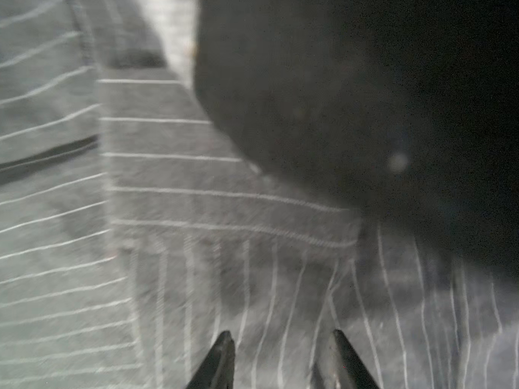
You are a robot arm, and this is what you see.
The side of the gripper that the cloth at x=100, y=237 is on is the left.
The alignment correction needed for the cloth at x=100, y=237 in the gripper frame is 0.076 m left and 0.022 m up.
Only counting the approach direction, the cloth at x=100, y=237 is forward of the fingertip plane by 0.036 m.
